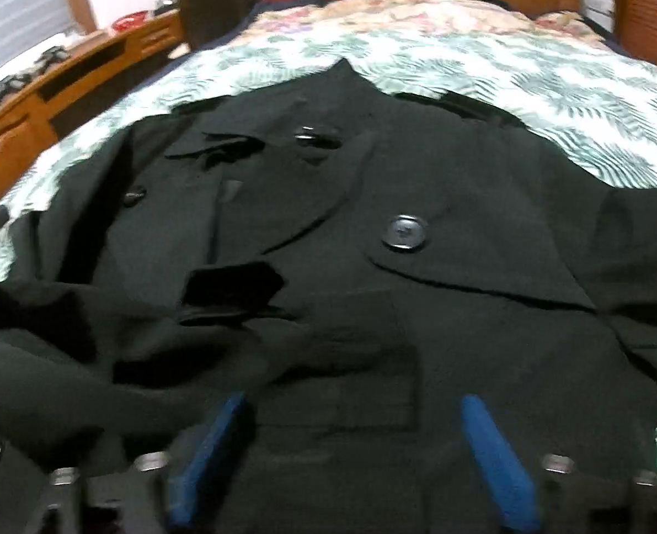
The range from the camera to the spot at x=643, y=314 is 0.088 m.
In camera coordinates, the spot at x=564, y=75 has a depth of 0.334 m.
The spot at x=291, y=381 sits 0.119 m from the camera.
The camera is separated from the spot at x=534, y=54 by 0.425 m.
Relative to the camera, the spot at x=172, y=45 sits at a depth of 1.311 m.
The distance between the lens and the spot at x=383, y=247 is 0.162 m.
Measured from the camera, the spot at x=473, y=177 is 0.176 m away.
